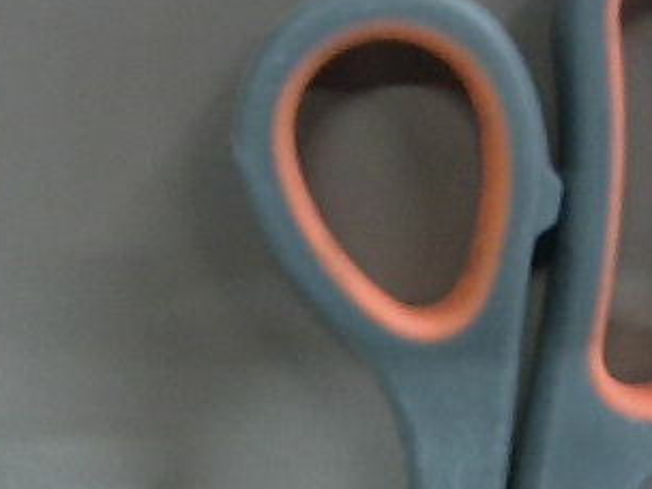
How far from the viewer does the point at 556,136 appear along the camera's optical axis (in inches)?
5.51

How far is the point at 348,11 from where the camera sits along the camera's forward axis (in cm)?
13.2

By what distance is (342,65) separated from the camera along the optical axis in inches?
5.40

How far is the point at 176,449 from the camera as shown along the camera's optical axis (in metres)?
0.146

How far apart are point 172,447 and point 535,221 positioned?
62 mm

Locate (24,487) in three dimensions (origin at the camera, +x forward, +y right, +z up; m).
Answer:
(0.146, -0.044, -0.036)

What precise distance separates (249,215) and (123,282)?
2.0 cm

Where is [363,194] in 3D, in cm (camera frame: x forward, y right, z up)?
(14.1, 0.5, 0.7)

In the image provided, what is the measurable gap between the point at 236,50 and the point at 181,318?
3.9 cm

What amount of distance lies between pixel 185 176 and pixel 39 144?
0.020m

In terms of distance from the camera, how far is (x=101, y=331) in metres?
0.143

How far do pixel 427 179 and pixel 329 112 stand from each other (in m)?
0.017

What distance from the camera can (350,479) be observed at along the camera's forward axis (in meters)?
0.149

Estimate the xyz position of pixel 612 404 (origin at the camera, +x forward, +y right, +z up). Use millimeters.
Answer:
(142, 41, -23)

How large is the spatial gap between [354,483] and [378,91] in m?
0.058

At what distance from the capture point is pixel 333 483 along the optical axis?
14.9 cm

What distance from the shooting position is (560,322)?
14.1 centimetres

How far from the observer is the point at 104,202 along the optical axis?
13.9 centimetres
